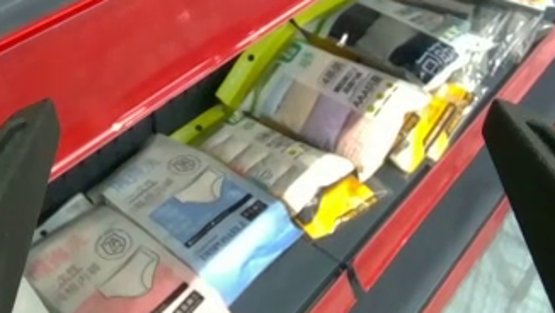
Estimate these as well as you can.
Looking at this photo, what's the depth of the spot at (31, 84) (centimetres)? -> ~14.9 centimetres.
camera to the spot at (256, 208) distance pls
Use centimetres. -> ~59.6 centimetres.
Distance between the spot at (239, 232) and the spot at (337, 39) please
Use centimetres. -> ~30.9 centimetres.
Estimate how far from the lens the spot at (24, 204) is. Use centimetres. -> ~10.5 centimetres.
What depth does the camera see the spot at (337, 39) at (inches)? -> ~29.3 inches.
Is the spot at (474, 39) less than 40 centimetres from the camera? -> No.
